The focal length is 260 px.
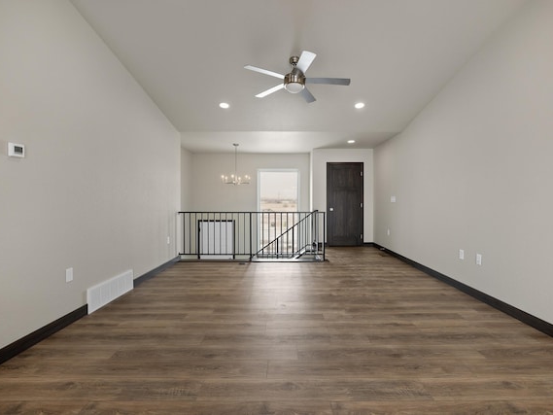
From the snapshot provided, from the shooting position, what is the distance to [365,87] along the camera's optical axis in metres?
4.08

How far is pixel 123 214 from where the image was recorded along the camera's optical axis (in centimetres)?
364

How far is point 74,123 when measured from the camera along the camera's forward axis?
2.77m

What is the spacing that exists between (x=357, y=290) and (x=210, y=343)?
2143 millimetres

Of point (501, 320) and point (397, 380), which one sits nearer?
point (397, 380)

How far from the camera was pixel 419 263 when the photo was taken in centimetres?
464

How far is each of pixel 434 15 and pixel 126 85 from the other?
391 centimetres

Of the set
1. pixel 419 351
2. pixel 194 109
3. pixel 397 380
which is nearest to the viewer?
pixel 397 380

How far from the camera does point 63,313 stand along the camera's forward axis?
261cm

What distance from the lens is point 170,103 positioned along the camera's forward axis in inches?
178

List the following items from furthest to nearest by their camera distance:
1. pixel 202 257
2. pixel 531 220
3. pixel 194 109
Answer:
pixel 202 257 > pixel 194 109 > pixel 531 220

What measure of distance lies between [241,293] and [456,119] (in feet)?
12.6

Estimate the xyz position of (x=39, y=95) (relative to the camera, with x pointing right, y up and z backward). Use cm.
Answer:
(-208, 98, -237)

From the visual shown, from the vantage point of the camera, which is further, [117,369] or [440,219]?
[440,219]

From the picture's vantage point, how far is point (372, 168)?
714 cm

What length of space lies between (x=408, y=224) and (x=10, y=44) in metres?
5.77

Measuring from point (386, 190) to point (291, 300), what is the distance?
4220mm

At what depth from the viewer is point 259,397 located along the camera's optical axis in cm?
163

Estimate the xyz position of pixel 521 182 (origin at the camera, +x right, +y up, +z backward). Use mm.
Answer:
(2515, 258, -2647)

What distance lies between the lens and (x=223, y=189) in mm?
8177

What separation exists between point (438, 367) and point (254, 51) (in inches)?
151

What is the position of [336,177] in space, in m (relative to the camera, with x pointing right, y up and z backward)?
(1.66, 0.82, -7.19)

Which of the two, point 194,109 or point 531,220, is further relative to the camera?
point 194,109
